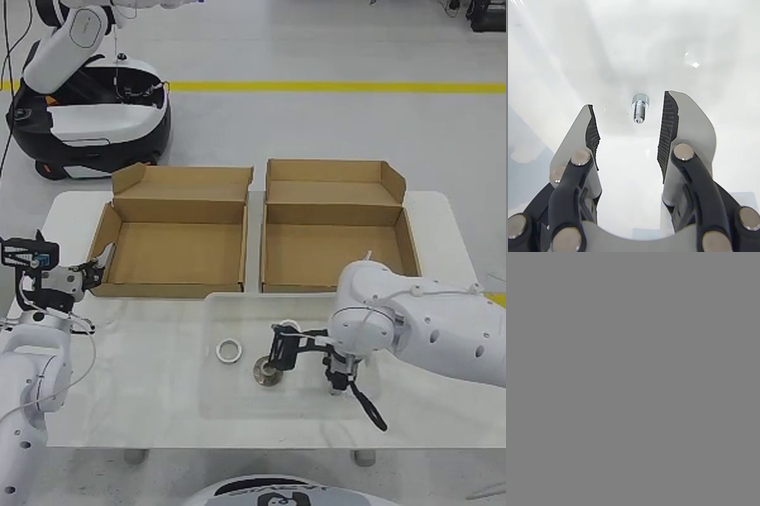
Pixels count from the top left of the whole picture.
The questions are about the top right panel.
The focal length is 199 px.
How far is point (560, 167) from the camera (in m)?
0.08
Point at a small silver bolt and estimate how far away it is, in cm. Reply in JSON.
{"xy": [640, 107], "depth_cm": 14.0}
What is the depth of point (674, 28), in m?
0.11
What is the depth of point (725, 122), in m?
0.16
